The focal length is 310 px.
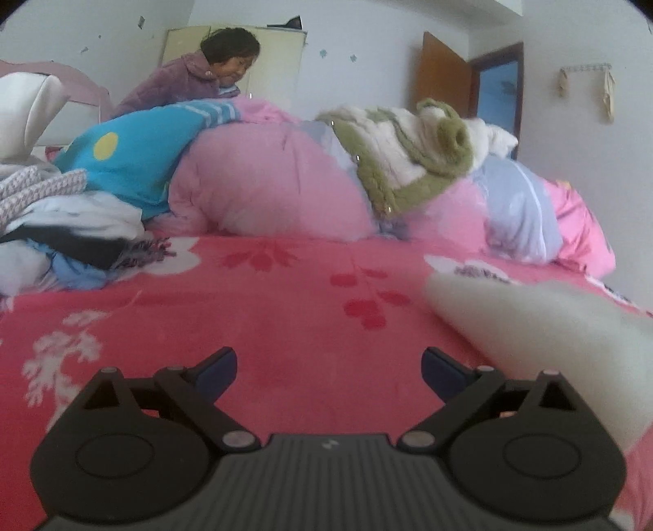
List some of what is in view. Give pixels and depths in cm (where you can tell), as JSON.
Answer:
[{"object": "pink flowered bed cover", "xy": [285, 310], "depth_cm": 33.3}, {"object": "folded white fleece garment", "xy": [547, 326]}, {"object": "green-and-white garment", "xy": [403, 159], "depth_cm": 57.0}, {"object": "person", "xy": [203, 73], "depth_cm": 80.0}]

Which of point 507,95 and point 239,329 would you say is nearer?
point 239,329

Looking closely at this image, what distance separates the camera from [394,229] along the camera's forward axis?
694mm

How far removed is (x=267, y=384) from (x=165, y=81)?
1004 mm

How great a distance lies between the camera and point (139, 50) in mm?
1238

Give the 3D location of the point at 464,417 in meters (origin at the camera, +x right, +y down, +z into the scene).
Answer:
(0.035, 0.035, 0.066)

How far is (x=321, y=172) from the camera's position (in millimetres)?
559

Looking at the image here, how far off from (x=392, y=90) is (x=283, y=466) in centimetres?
289.4

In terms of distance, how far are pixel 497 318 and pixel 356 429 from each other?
0.17 m

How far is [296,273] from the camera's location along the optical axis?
44.1 centimetres

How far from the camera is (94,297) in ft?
0.89

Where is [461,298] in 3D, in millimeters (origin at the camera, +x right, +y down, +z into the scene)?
(144, 20, 304)

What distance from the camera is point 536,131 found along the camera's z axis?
1.61 m

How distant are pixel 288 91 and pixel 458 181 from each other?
1.86 meters

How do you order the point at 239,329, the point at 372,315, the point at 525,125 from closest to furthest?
the point at 239,329
the point at 372,315
the point at 525,125

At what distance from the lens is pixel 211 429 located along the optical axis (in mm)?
62

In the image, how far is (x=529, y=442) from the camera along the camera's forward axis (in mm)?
50

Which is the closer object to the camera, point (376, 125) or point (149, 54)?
point (376, 125)
